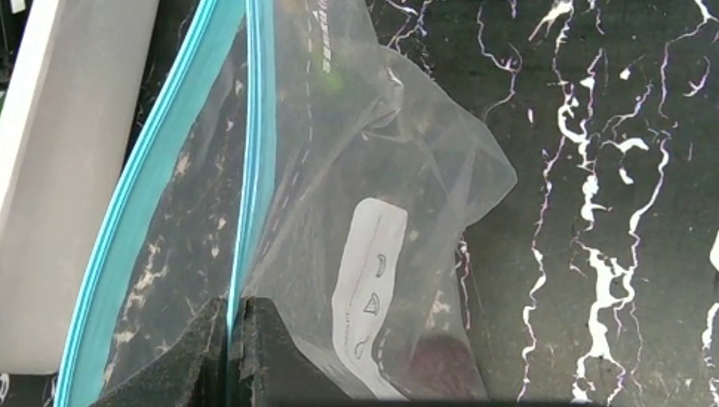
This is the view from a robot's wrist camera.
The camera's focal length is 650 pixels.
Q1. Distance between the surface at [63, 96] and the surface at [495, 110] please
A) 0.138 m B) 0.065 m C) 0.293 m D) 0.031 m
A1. C

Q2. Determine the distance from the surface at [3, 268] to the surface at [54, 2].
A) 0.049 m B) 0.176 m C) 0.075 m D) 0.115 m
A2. B

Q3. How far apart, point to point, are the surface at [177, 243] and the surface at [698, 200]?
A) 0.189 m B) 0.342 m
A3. B

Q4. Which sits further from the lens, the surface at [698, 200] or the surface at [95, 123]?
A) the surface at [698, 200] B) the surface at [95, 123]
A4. B

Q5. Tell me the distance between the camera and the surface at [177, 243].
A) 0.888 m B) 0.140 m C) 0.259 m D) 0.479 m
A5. D

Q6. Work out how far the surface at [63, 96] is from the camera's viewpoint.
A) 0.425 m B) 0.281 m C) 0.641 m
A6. A

